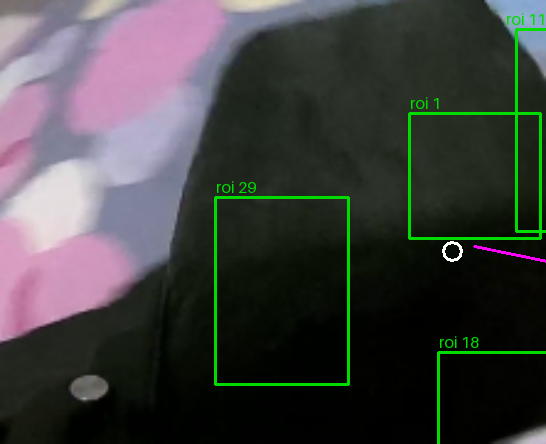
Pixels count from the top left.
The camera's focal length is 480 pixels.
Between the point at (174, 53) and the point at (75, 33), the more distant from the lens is the point at (75, 33).
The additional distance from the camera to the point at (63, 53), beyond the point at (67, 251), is 19 centimeters.
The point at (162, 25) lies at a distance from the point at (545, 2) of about 30 centimeters.
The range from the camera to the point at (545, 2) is 17 centimeters.
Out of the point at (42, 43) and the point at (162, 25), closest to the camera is the point at (162, 25).
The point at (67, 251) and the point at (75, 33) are 33 centimeters apart.
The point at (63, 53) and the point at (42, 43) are 9 centimeters apart.
